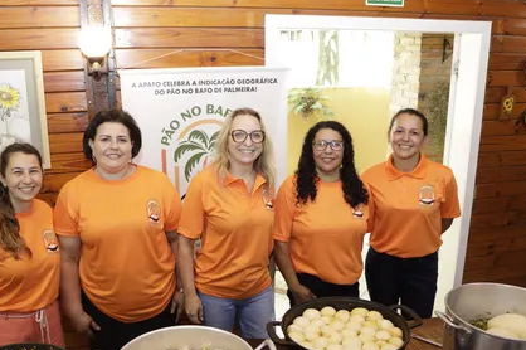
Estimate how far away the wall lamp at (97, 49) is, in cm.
294.1
